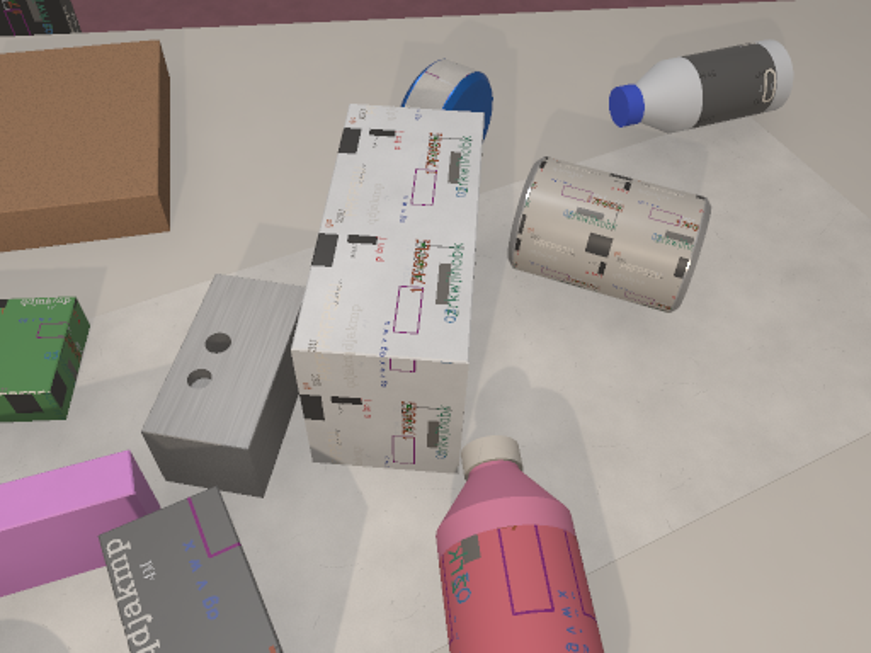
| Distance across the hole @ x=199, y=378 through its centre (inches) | 0.5 inches |
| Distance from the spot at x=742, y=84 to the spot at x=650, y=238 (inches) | 8.5 inches |
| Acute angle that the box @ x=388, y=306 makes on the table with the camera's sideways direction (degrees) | 86 degrees |
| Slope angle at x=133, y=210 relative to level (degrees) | 90 degrees |
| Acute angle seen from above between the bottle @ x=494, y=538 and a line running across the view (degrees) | 83 degrees |
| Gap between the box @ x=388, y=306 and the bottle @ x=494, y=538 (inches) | 0.2 inches |
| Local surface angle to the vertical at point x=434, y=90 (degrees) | 67 degrees |
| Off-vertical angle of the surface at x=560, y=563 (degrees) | 58 degrees |
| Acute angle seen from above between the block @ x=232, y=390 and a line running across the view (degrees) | 80 degrees |
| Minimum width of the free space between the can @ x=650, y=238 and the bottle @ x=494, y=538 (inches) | 5.1 inches |
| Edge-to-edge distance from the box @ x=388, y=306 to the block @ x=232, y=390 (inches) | 0.5 inches |
